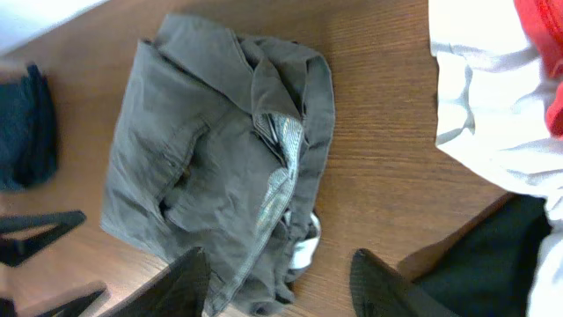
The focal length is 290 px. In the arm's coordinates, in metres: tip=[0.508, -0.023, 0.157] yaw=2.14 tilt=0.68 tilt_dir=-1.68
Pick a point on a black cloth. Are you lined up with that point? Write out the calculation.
Black cloth: at (479, 278)
Going straight down, the gripper lands at: (387, 196)
Gap right in the picture ≈ 0.064 m
Gap up in the picture ≈ -0.050 m
Picture right, in the arm's axes = (cos(yaw), sin(yaw)) = (cos(2.14), sin(2.14)) = (-0.539, 0.842)
Picture up, in the arm's axes = (-sin(yaw), cos(yaw)) = (-0.842, -0.539)
Move = gap right × picture right + gap up × picture up = 0.064 × (-0.539, 0.842) + (-0.050) × (-0.842, -0.539) = (0.008, 0.081) m
Target = tip + move = (0.508, -0.023) + (0.008, 0.081) = (0.516, 0.058) m
Distance to move = √(0.008² + 0.081²) = 0.081 m
Lined up (within 0.02 m)? 0.081 ≥ 0.02, so no
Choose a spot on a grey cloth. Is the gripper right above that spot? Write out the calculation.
Grey cloth: at (223, 136)
Going straight down, the gripper lands at: (387, 196)
Gap right in the picture ≈ -0.137 m
Gap up in the picture ≈ 0.050 m
Picture right, in the arm's axes = (cos(yaw), sin(yaw)) = (cos(2.14), sin(2.14)) = (-0.539, 0.842)
Picture up, in the arm's axes = (-sin(yaw), cos(yaw)) = (-0.842, -0.539)
Move = gap right × picture right + gap up × picture up = -0.137 × (-0.539, 0.842) + 0.050 × (-0.842, -0.539) = (0.032, -0.142) m
Target = tip + move = (0.508, -0.023) + (0.032, -0.142) = (0.540, -0.165) m
Distance to move = √(0.032² + (-0.142)²) = 0.146 m
Lined up (within 0.02 m)? 0.146 ≥ 0.02, so no
